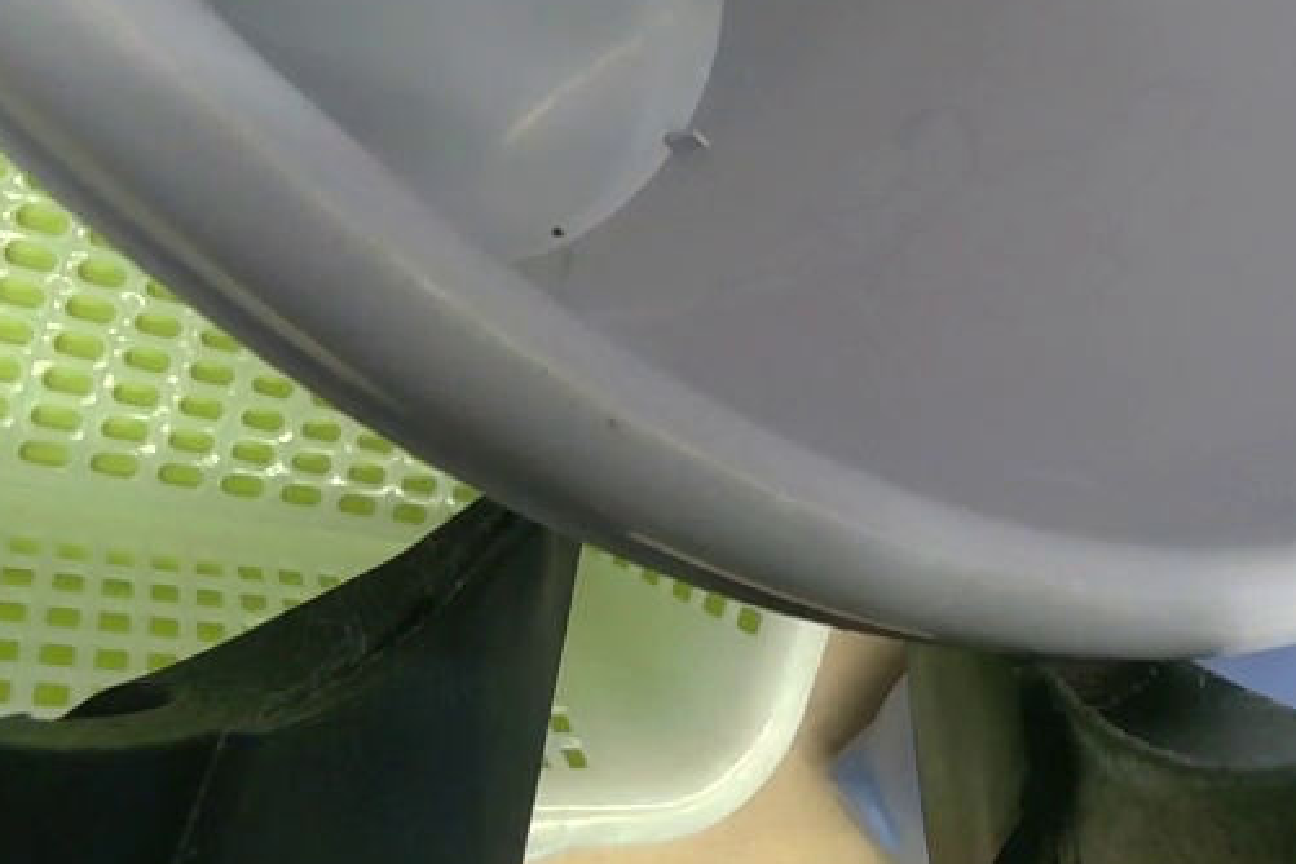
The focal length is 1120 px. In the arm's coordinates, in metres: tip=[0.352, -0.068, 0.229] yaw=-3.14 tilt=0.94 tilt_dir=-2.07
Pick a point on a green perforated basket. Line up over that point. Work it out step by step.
Green perforated basket: pixel (19, 487)
Where the gripper would land: (736, 487)
Gap right in the picture ≈ -0.085 m
Gap up in the picture ≈ -0.032 m
Picture right, in the arm's axes = (cos(yaw), sin(yaw)) = (cos(-3.14), sin(-3.14)) = (-1.000, -0.002)
Picture up, in the arm's axes = (-sin(yaw), cos(yaw)) = (0.002, -1.000)
Move = gap right × picture right + gap up × picture up = -0.085 × (-1.000, -0.002) + (-0.032) × (0.002, -1.000) = (0.085, 0.032) m
Target = tip + move = (0.352, -0.068) + (0.085, 0.032) = (0.437, -0.036) m
Distance to move = √(0.085² + 0.032²) = 0.091 m
Lined up before the move (within 0.02 m)? 0.091 ≥ 0.02, so no
